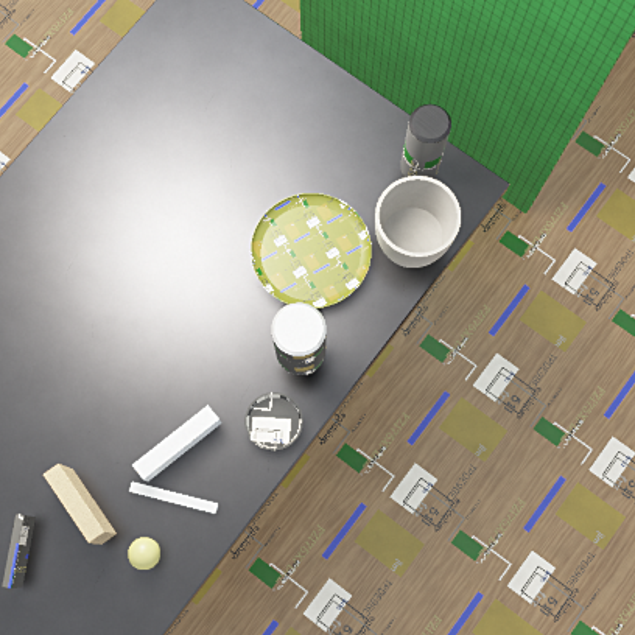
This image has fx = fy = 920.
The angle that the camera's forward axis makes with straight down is 15°.
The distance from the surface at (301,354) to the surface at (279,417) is 13 cm.
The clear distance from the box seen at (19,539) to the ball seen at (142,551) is 13 cm.
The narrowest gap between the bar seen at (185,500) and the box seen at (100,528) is 4 cm.
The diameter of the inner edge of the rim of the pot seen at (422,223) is 10 cm.
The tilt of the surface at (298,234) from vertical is 90°.
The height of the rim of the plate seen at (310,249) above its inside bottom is 1 cm.
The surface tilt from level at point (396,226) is 1°.
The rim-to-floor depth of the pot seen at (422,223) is 7 cm.
